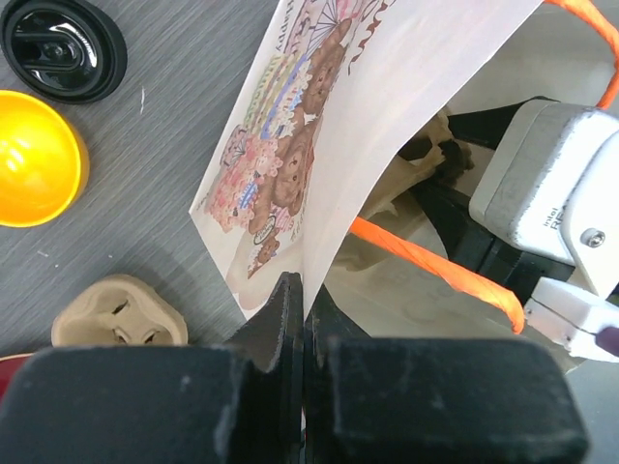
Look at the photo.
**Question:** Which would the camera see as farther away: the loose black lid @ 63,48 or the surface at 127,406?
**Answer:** loose black lid @ 63,48

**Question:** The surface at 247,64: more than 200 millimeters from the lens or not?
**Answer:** Yes.

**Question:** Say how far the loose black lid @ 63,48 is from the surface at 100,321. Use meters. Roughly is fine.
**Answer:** 0.25

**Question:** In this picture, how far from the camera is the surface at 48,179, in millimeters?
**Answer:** 350

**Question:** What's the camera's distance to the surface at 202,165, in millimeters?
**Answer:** 378

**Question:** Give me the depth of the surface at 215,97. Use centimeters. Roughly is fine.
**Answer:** 37

